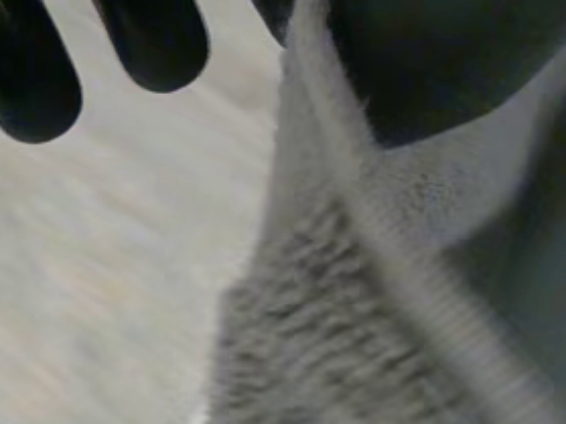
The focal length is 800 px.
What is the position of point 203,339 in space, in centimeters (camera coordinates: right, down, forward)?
(-6.0, 9.4, 59.3)

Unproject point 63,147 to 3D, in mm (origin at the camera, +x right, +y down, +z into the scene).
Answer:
(-161, -47, 567)

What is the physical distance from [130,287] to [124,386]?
0.070 metres

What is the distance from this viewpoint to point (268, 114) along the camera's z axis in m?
0.638

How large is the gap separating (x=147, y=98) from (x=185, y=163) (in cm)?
5.8

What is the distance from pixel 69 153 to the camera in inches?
22.38

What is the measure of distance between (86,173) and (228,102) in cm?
12.7

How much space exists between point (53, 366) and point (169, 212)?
0.139 m

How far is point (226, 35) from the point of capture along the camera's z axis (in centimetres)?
63.0

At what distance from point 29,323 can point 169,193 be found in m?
0.139

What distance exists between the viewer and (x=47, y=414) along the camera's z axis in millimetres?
543

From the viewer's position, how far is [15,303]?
54.2cm

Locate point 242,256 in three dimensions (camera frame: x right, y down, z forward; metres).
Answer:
(-0.032, 0.033, 0.614)

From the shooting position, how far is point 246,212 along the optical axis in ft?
2.033

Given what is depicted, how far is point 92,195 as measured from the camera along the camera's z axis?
57.2 centimetres

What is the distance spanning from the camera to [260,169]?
24.79 inches

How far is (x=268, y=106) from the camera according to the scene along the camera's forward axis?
63.7cm
